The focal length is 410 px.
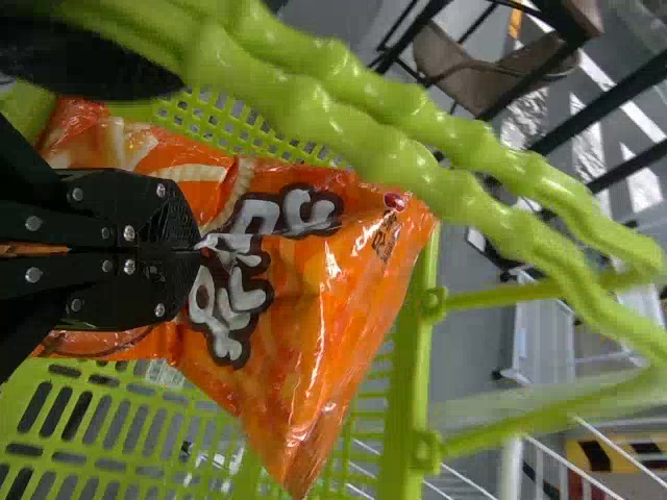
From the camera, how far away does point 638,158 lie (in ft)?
5.170

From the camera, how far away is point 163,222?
0.143 metres

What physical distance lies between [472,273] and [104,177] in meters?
1.905

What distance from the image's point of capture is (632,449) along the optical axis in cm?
141.4

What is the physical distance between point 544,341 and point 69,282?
6.492 feet

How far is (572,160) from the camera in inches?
117.86

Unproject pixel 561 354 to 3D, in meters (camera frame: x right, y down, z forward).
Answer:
(0.982, 0.473, 1.794)

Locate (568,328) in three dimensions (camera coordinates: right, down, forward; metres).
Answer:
(1.076, 0.380, 1.904)

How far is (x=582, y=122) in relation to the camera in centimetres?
164.4

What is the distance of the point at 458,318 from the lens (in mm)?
1672

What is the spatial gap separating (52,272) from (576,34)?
113.8cm

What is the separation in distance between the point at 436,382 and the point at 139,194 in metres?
1.501

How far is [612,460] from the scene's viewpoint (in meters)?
1.489

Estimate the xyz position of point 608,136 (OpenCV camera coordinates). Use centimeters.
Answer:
(240.4, -98.9, 362.3)

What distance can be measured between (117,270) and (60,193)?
0.088 ft

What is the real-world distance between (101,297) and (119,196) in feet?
0.100

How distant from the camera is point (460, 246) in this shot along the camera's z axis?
193.0 centimetres

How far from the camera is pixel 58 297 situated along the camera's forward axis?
10.8cm
